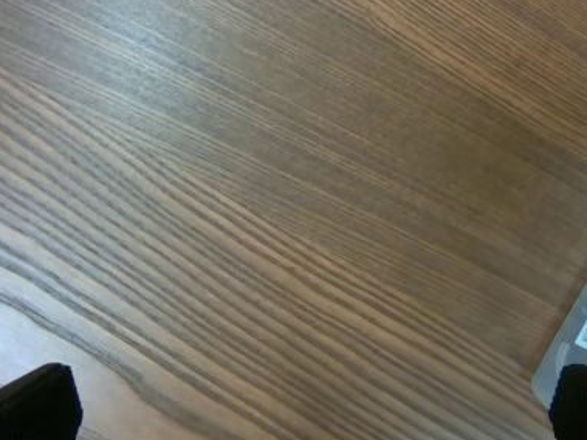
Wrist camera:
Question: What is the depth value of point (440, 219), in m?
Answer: Estimated at 0.280 m.

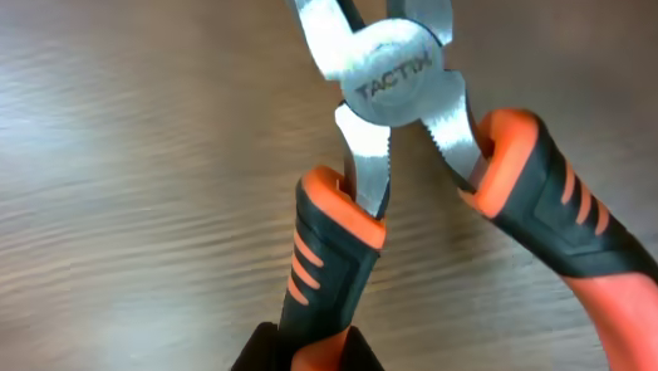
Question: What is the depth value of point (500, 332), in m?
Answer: Estimated at 0.134 m.

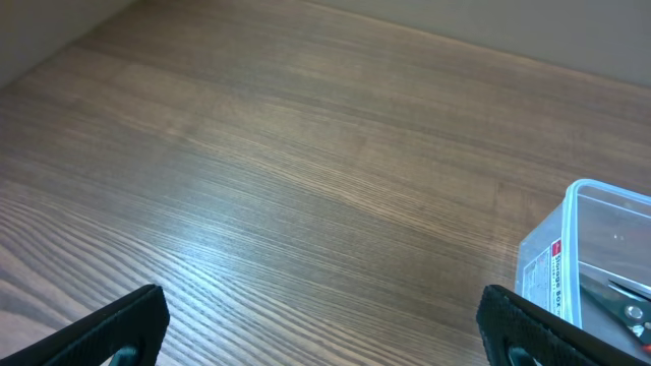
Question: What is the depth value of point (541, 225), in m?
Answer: Estimated at 0.298 m.

